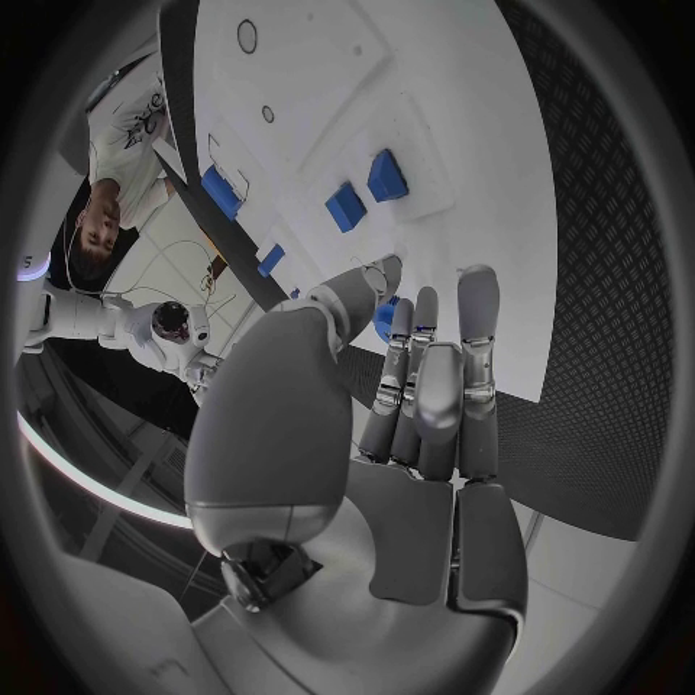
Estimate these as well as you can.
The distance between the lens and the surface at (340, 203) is 11.0 cm.
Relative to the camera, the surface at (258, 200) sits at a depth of 20.5 cm.
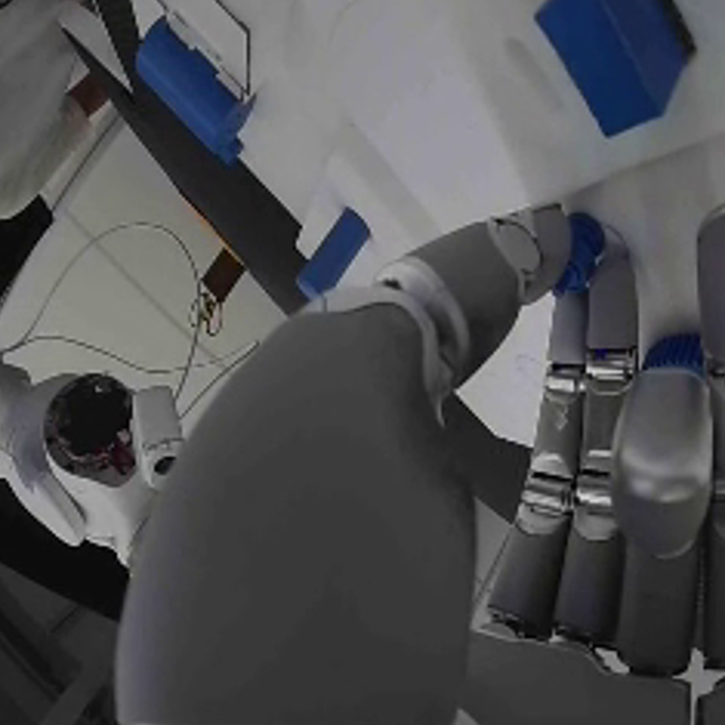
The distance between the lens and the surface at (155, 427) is 26.5 cm.
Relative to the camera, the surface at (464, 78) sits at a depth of 9.9 cm.
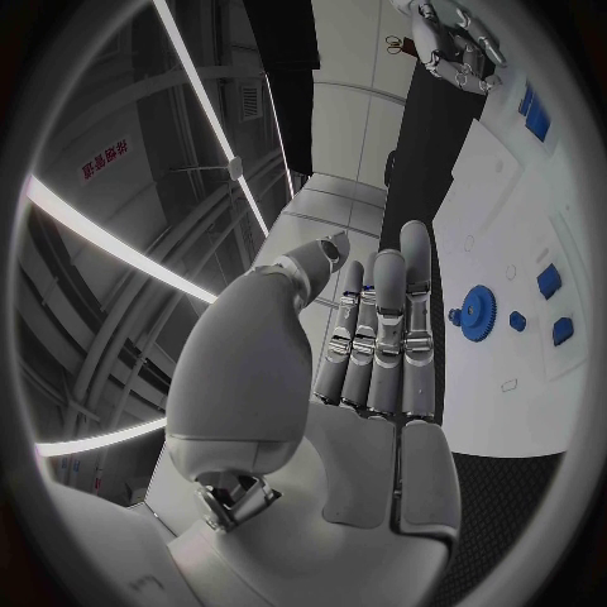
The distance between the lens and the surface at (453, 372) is 19.5 cm.
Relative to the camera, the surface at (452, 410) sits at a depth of 17.5 cm.
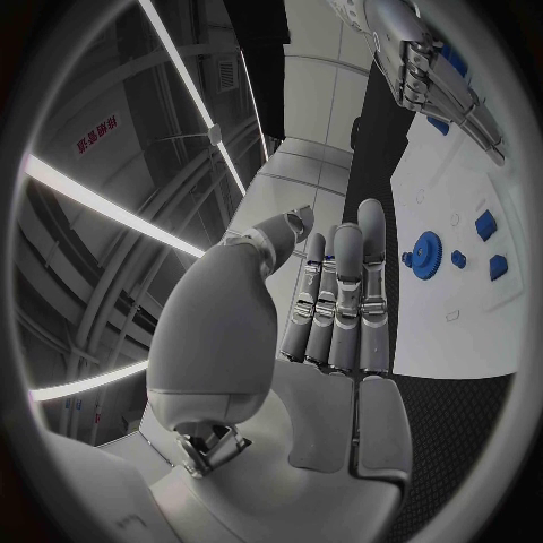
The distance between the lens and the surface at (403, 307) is 21.4 cm.
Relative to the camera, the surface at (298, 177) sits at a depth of 189.7 cm.
